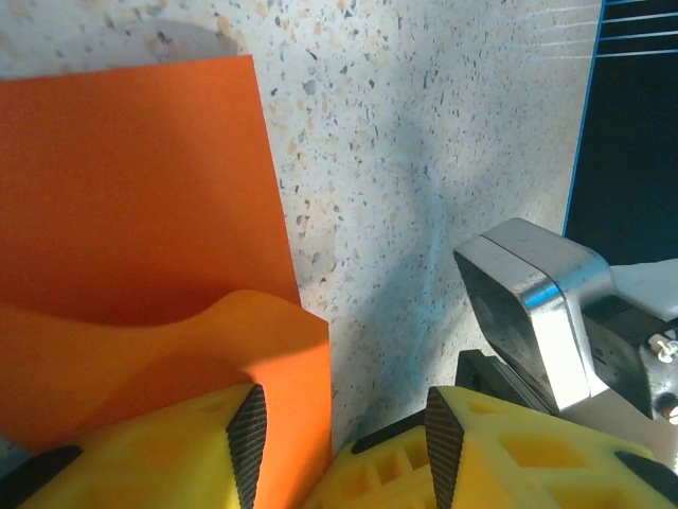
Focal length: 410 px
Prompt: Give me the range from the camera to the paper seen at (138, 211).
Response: The paper seen at (138, 211) sits about 2.6 inches away.

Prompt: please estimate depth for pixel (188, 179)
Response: Close to 2.9 inches.

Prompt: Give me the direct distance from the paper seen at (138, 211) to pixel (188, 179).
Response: Somewhere around 0.4 inches.

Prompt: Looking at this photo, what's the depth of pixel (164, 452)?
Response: It's roughly 2.5 inches from the lens.

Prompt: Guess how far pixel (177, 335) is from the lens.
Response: It's roughly 2.9 inches from the lens.

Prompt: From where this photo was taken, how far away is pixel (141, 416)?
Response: Depth: 2.8 inches.

